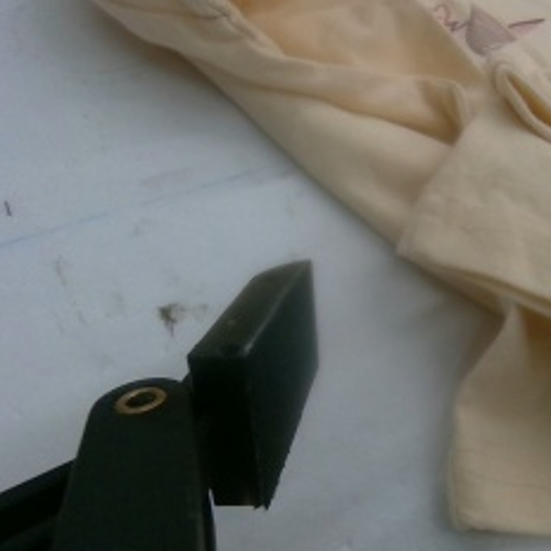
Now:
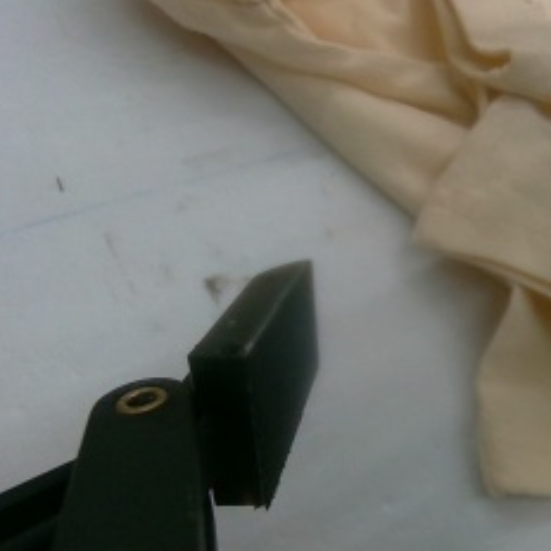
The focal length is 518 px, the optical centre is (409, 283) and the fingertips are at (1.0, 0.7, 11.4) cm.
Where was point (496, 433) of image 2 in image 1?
[467, 464]
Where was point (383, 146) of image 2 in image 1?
[353, 163]
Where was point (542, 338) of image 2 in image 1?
[526, 364]
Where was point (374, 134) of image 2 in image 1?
[343, 151]
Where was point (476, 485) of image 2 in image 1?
[440, 523]
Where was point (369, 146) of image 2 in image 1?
[339, 163]
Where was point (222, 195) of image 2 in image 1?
[181, 218]
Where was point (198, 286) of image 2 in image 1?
[152, 315]
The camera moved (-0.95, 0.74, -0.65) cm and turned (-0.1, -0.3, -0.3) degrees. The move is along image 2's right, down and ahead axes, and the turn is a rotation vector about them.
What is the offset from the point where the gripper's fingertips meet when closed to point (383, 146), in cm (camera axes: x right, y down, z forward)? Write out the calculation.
In image 1: (353, 163)
Lens distortion: small
Without the rotation = (353, 163) rotated by (0.1, 0.3, 0.3) degrees = (356, 162)
Parallax in x = 356 - 383 = -27 px
Pixels from centre = 356 - 409 = -53 px
Depth = (focal length × move right - pixels from centre × move ahead) / parallax = (518 × (-0.95) - (-53) × (-0.65)) / (-27) = (-492.1 - 34.45) / (-27) = -526.55 / (-27) = 19.5 cm
Right of the camera = (x - centre x) × depth / focal length = (383 - 409) × 19.5 / 518 = -1.0 cm
Down from the camera = (y - centre y) × depth / focal length = (146 - 283) × 19.5 / 518 = -5.2 cm
From the fingertips = (right, down, depth) - fingertips = (-1.0, -5.2, 19.5) - (1.0, 0.7, 11.4) = (-2.0, -5.9, 8.1) cm
Would closing now pinch that exact spot? no
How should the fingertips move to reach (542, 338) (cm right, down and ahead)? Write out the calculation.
In image 1: (526, 364)
Lens distortion: small
Without the rotation = (526, 364) rotated by (0.1, 0.3, 0.3) degrees = (528, 364)
Parallax in y = 364 - 338 = 26 px
Pixels from centre = 364 - 283 = 81 px
Depth = (focal length × move down - pixels from centre × move ahead) / parallax = (518 × 0.74 - 81 × (-0.65)) / 26 = (383.32 - (-52.65)) / 26 = 435.97 / 26 = 16.8 cm
Right of the camera = (x - centre x) × depth / focal length = (542 - 409) × 16.8 / 518 = 4.3 cm
Down from the camera = (y - centre y) × depth / focal length = (338 - 283) × 16.8 / 518 = 1.8 cm
From the fingertips = (right, down, depth) - fingertips = (4.3, 1.8, 16.8) - (1.0, 0.7, 11.4) = (3.3, 1.1, 5.4) cm
Would closing now pinch that exact spot? no
